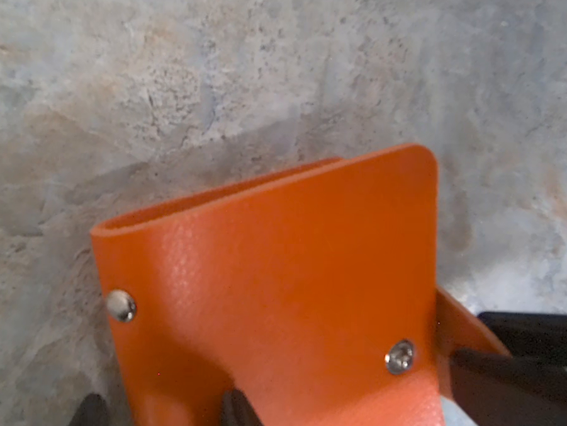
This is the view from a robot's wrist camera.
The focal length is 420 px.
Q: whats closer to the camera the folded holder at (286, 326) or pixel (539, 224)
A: The folded holder at (286, 326)
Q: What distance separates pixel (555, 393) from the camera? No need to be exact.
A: About 0.10 meters
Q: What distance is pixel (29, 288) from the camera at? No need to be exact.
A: About 0.08 meters
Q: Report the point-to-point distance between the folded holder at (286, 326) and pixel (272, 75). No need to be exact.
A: About 0.05 meters
